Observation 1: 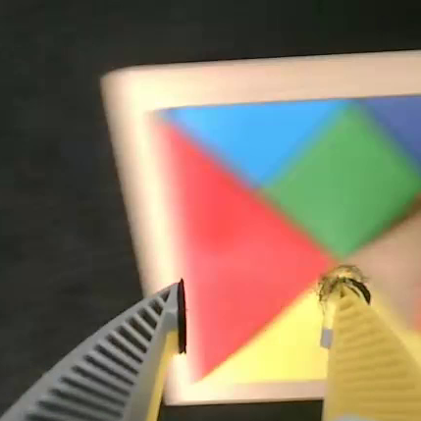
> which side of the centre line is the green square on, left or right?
right
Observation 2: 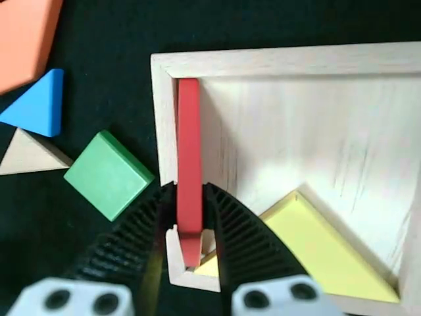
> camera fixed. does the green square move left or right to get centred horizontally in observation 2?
right
